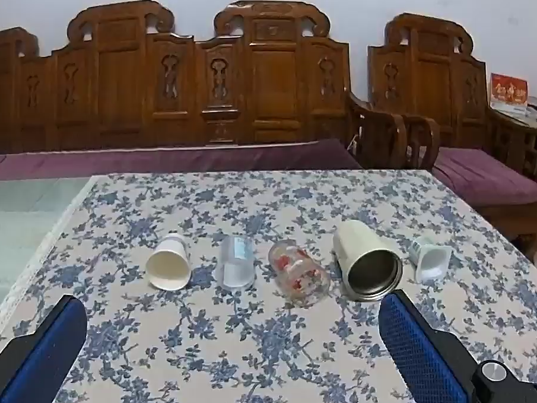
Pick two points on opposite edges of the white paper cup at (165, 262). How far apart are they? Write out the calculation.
Physical size ≈ 6.7 cm
Endpoints: (146, 262), (190, 262)
Size in the image = 190 - 146 = 44 px
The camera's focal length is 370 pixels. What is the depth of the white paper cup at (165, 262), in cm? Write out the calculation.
Depth = focal length · physical size / size in the image = 370 · 6.7 / 44 = 56.3 cm
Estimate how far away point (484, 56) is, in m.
1.530
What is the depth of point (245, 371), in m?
0.409
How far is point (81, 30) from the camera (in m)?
1.510
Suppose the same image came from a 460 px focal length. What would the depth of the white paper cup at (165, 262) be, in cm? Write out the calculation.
Depth = focal length · physical size / size in the image = 460 · 6.7 / 44 = 70.0 cm
